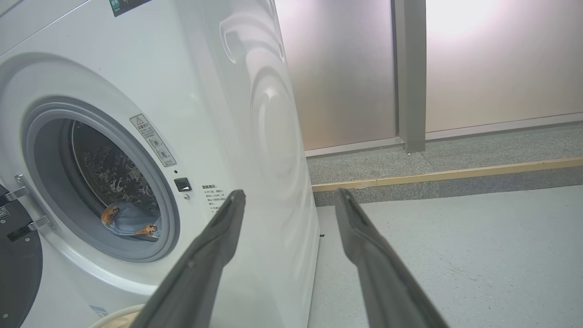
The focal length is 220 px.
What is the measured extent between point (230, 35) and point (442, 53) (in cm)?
106.5

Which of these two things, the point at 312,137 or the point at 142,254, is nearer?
the point at 142,254

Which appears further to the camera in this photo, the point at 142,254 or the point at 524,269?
the point at 524,269

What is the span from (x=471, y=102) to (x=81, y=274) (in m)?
1.578

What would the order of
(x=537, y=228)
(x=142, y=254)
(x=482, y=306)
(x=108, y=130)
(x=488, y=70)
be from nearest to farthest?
(x=108, y=130) → (x=142, y=254) → (x=482, y=306) → (x=537, y=228) → (x=488, y=70)

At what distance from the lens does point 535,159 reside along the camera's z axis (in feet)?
2.736

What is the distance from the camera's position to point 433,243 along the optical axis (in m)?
0.724

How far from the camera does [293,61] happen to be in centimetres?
111.4

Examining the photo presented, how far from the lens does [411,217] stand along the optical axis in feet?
2.824

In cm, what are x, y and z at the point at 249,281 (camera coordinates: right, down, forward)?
(-6.8, 20.4, 38.0)

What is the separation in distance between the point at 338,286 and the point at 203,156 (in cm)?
58.3

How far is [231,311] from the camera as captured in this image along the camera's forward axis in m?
0.428

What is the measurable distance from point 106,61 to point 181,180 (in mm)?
182

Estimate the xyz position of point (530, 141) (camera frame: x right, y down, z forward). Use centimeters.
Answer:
(106.7, -9.1, 94.1)

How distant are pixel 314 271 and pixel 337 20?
3.471ft

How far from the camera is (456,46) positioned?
97.0 centimetres

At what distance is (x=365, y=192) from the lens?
0.995 meters

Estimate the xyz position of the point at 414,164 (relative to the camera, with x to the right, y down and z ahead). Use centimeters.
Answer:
(55.8, 1.0, 99.9)

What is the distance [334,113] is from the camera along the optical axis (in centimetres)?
119.9

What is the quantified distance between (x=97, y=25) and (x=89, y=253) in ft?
1.648

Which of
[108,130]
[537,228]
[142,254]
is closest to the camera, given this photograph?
[108,130]

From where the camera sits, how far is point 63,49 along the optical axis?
27.7 centimetres

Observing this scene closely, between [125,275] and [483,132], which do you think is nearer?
[125,275]
